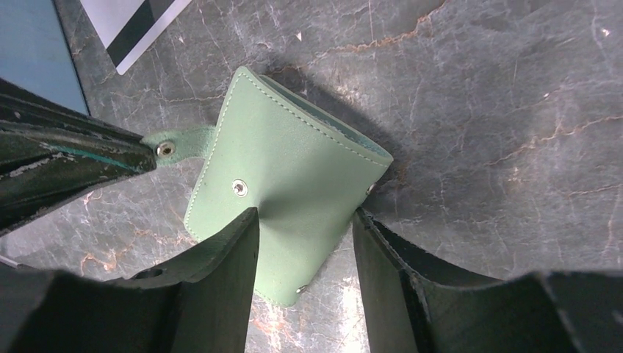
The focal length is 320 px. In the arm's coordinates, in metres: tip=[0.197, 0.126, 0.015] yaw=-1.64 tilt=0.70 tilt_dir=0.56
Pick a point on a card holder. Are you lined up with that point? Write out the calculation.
Card holder: pixel (294, 162)
Going straight down, the gripper lands at: (306, 213)
Offset right in the image ≈ -0.002 m
Offset up in the image ≈ 0.027 m
Image right, in the arm's axes = (cos(yaw), sin(yaw)) = (cos(-1.64), sin(-1.64)) = (-0.069, -0.998)
Image up, in the arm's axes = (-sin(yaw), cos(yaw)) = (0.998, -0.069)
Move = offset right × image right + offset up × image up = -0.002 × (-0.069, -0.998) + 0.027 × (0.998, -0.069) = (0.027, 0.000) m
New position = tip + move = (0.197, 0.126) + (0.027, 0.000) = (0.224, 0.126) m
Length of the move = √(0.027² + 0.000²) = 0.027 m
Lined up (within 0.02 m)? 0.027 ≥ 0.02, so no
